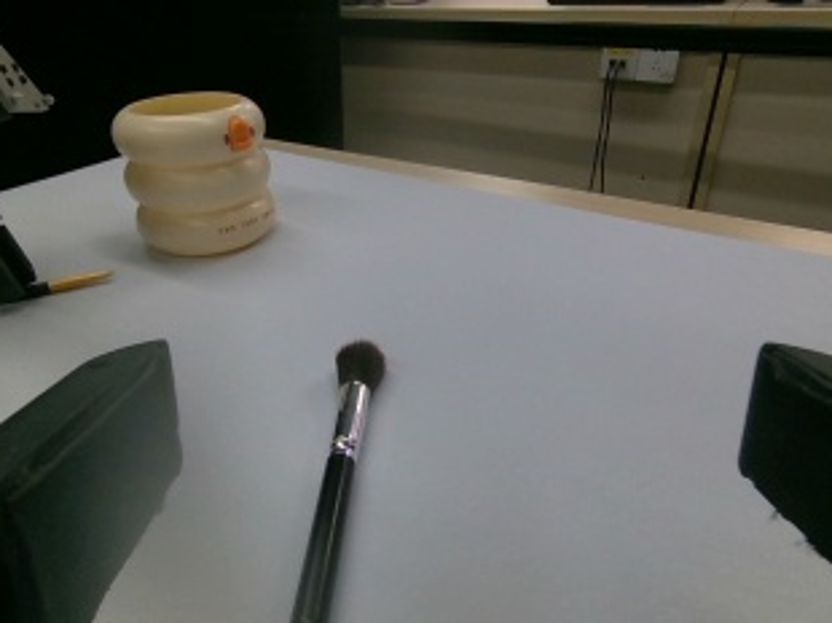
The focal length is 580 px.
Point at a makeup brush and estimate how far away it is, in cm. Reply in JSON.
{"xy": [336, 471], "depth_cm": 22.7}
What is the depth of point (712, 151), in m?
1.375
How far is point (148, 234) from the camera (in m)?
0.418
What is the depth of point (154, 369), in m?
0.082
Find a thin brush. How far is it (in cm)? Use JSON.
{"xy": [36, 288], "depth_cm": 37.4}
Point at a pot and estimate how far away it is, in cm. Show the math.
Position in the image: (194, 170)
Edge pixels: (128, 183), (269, 165)
Size in pixels = √((269 − 128)² + (183 − 165)²) = 142 px
Physical size ≈ 9.7 cm
Distance = focal length × physical size / size in pixels = 580 × 9.7 / 142 = 39.6 cm
